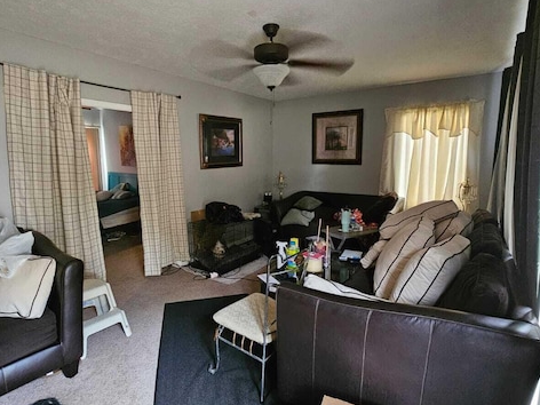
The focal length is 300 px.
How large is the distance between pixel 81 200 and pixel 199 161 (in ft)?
5.37

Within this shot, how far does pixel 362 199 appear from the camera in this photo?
4.58 meters

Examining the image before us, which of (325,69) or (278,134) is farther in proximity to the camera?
(278,134)

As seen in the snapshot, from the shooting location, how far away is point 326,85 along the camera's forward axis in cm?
422

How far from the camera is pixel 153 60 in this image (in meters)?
3.10

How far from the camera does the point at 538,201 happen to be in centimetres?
117

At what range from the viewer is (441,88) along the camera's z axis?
403 cm

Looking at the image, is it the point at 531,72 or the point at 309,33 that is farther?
the point at 309,33

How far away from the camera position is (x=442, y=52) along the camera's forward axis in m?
2.93

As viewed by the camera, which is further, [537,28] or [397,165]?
[397,165]

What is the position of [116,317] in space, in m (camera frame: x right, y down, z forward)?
(-1.21, 0.90, 2.30)

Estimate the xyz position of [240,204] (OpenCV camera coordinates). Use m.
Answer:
(-0.49, 0.03, 4.93)

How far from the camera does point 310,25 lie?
2.27m

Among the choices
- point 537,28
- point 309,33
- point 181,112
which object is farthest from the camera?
point 181,112

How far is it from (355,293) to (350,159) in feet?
12.0

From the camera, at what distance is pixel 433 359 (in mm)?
1132

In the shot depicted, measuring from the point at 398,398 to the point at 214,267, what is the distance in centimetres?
265

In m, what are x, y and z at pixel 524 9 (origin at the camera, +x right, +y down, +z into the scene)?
(1.74, -1.32, 2.10)

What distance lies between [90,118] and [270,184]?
11.8 feet

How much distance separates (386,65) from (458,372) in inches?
124

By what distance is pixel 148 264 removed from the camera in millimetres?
3504

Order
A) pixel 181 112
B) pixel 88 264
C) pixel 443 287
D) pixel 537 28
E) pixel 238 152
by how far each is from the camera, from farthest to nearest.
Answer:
pixel 238 152, pixel 181 112, pixel 88 264, pixel 443 287, pixel 537 28

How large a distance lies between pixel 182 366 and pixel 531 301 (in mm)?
1950
